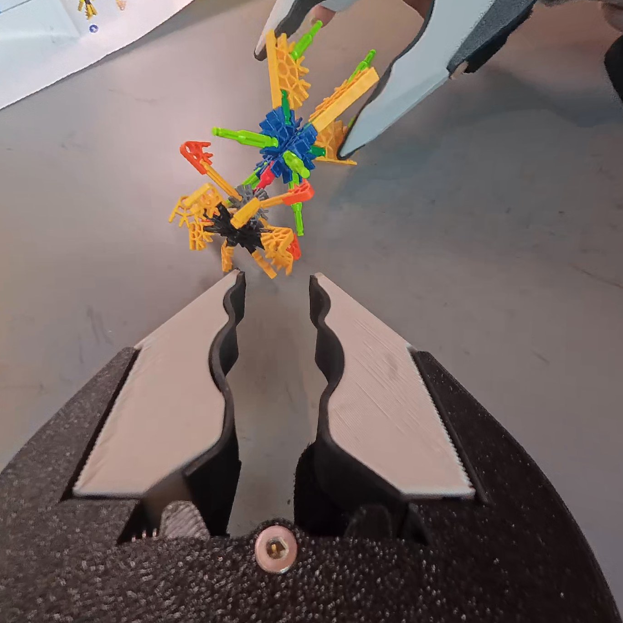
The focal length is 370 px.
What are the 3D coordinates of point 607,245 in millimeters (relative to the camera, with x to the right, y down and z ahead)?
(170, -38, 228)

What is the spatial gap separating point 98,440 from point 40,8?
0.344 m

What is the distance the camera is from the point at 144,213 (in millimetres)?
210

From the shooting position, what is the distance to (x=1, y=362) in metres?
0.164

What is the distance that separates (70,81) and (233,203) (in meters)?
0.198

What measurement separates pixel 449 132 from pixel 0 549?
297 mm

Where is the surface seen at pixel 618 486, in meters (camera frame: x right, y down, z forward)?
(0.131, 0.076, 0.168)

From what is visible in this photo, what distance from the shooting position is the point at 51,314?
177mm

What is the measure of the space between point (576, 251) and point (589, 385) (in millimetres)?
80

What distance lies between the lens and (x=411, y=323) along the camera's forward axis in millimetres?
194

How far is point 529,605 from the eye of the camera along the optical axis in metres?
0.051

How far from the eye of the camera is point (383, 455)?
0.071 meters

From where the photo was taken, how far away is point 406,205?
230mm

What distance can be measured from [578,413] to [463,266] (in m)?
0.088

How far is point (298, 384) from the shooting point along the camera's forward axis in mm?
175

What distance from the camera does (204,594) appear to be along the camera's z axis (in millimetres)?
46

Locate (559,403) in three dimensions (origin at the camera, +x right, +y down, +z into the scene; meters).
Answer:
(0.116, 0.043, 0.183)
